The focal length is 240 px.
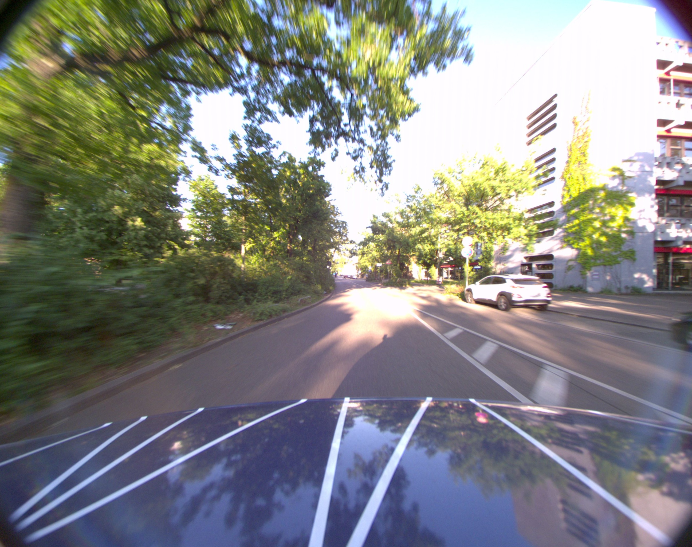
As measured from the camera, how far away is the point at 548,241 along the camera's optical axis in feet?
64.5

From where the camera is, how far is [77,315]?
352 cm

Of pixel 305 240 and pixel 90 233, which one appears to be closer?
pixel 90 233

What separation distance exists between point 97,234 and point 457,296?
22395mm

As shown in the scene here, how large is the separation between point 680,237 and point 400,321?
2346 centimetres

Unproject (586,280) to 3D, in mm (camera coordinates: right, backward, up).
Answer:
(16412, -16668, -279)

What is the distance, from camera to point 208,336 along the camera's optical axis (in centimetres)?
601

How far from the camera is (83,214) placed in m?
4.45

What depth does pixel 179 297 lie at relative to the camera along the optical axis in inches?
261

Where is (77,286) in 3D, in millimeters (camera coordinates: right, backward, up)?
(-4360, -3933, -175)

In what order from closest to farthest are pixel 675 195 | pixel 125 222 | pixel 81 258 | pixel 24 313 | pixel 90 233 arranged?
pixel 24 313
pixel 81 258
pixel 90 233
pixel 125 222
pixel 675 195

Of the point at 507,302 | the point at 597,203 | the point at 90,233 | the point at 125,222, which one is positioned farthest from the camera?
the point at 597,203

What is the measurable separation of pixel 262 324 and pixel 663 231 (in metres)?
26.6

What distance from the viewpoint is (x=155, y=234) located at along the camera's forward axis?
16.7 m

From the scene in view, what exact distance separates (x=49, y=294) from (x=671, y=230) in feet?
98.3

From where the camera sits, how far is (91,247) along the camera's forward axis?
14.1 meters

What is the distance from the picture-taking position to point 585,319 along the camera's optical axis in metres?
8.70

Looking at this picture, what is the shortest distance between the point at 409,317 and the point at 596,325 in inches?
231

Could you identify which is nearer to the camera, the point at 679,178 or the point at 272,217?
the point at 272,217

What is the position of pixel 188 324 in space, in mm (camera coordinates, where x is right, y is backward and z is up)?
(-4011, -6117, -1221)

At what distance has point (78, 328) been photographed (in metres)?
3.44

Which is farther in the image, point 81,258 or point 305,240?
point 305,240

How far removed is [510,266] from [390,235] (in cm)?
1274
